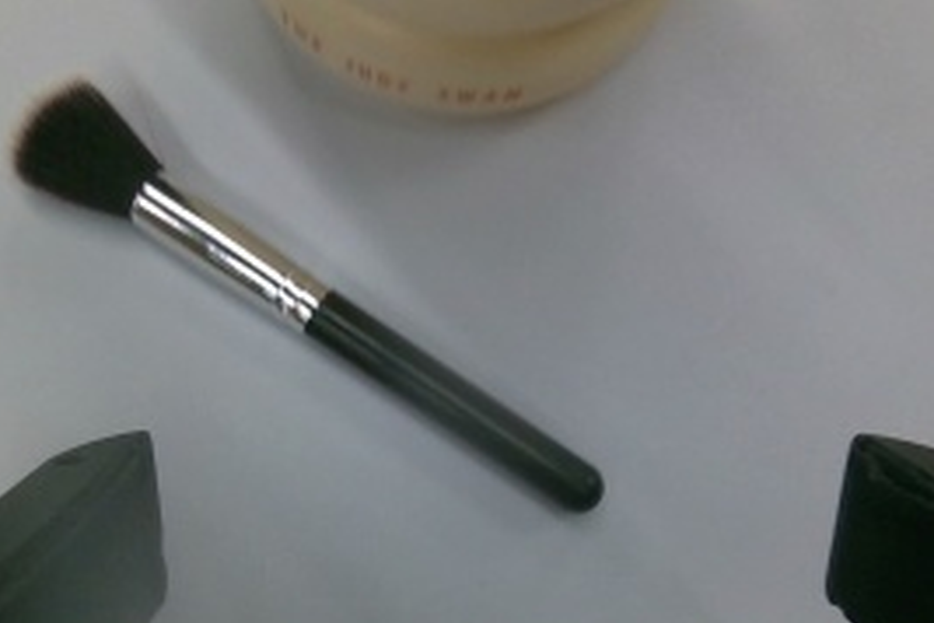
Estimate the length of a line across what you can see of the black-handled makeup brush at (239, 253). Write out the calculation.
Real span ≈ 15.1 cm
Edge pixels: (31, 115), (599, 494)
Apparent span = sqrt((599 - 31)^2 + (494 - 115)^2) = 683 px
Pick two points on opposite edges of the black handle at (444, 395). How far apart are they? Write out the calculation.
Real span ≈ 7.3 cm
Edge pixels: (320, 312), (598, 499)
Apparent span = sqrt((598 - 320)^2 + (499 - 312)^2) = 335 px
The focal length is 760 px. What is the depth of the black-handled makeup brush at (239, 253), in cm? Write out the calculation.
Depth = focal length * real span / apparent span = 760 * 15.1 / 683 = 16.8 cm
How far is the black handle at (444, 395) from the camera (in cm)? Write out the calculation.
Depth = focal length * real span / apparent span = 760 * 7.3 / 335 = 16.6 cm
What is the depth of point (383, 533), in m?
0.174
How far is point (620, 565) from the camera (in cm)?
17.5
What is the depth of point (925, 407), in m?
0.178
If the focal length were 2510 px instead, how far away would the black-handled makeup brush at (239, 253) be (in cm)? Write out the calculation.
Depth = focal length * real span / apparent span = 2510 * 15.1 / 683 = 55.5 cm
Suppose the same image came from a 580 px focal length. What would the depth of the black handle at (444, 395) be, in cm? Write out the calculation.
Depth = focal length * real span / apparent span = 580 * 7.3 / 335 = 12.6 cm
